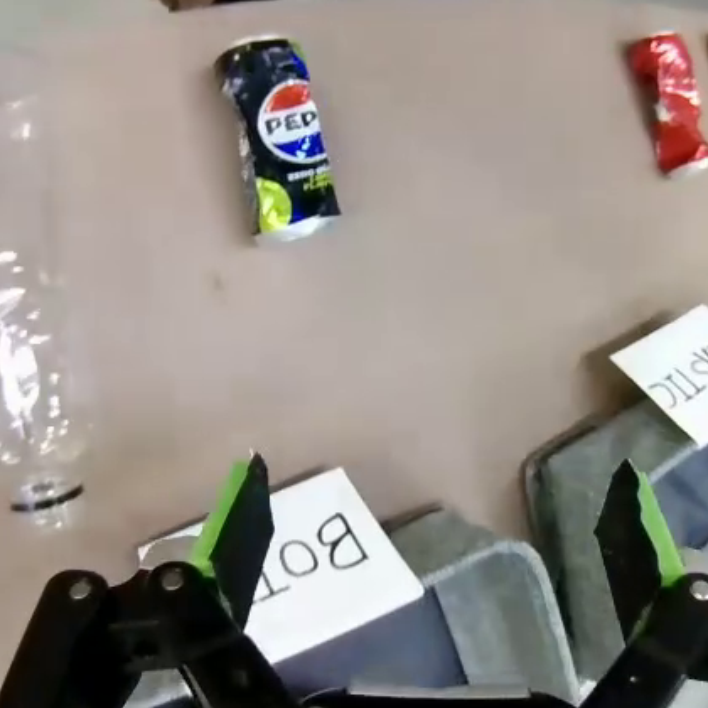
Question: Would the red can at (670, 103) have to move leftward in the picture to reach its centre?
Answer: Yes

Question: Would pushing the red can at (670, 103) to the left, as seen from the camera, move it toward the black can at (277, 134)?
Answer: Yes

